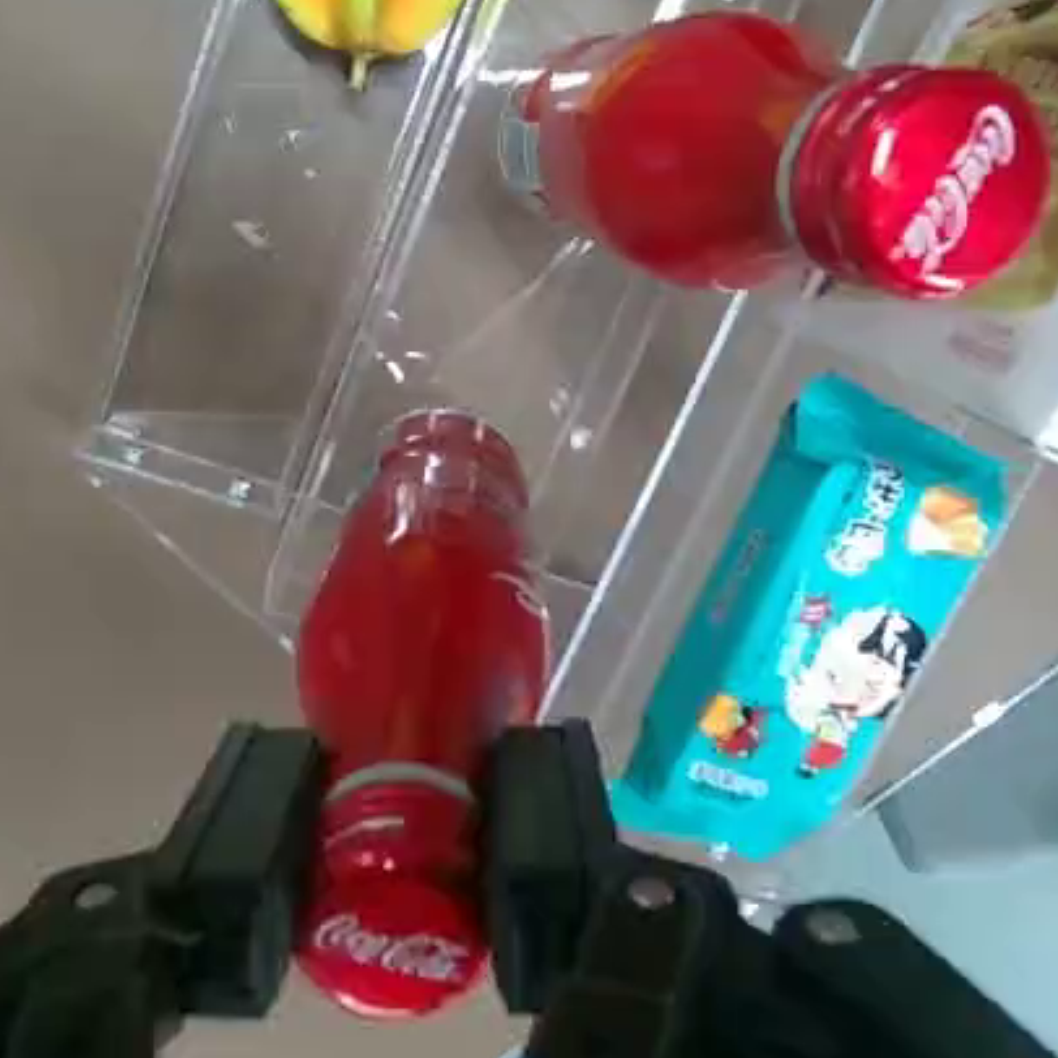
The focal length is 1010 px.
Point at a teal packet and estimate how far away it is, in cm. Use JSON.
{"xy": [863, 535], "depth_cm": 22.1}
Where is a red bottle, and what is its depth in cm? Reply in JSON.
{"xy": [707, 144], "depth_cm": 16.3}
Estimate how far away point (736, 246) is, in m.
0.165
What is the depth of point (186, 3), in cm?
33.5
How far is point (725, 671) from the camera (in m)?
0.230
